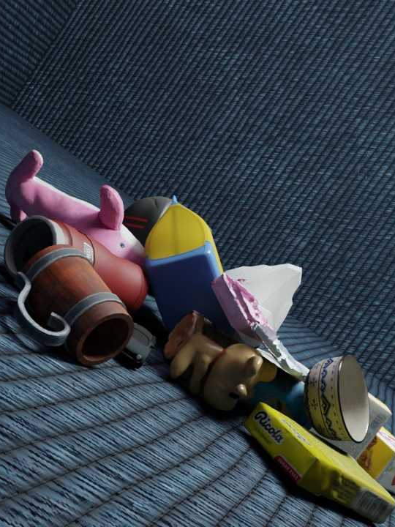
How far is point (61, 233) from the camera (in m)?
0.794
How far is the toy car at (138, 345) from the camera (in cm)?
79.5
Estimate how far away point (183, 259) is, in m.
0.961
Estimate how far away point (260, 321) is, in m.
0.870
